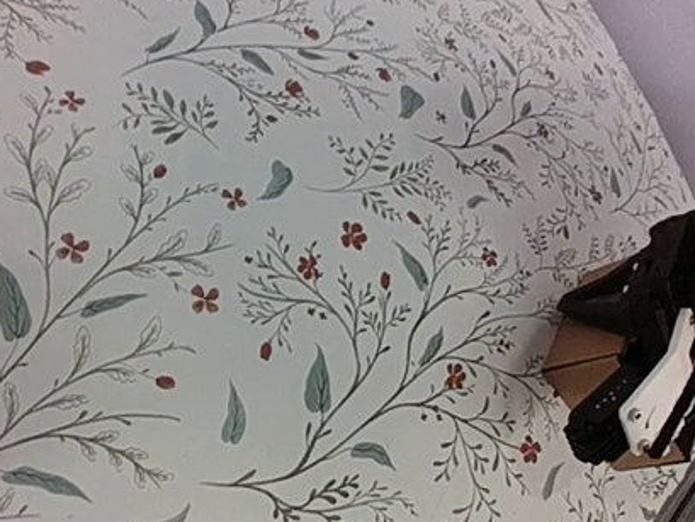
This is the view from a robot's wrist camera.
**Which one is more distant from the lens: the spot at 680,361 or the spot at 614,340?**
The spot at 614,340.

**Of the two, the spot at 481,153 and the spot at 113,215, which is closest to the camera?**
The spot at 113,215.

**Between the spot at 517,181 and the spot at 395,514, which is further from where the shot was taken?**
The spot at 517,181.

